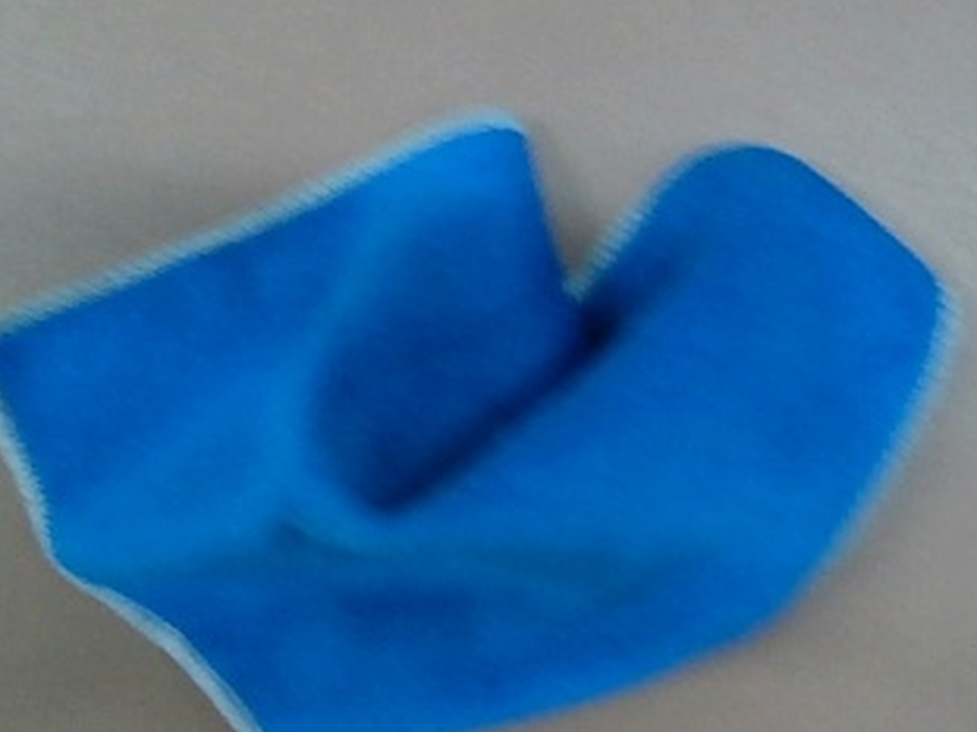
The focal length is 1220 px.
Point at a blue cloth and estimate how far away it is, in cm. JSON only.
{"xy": [416, 485], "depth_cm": 28.0}
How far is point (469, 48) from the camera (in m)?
0.30
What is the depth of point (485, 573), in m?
0.29
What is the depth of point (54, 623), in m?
0.32
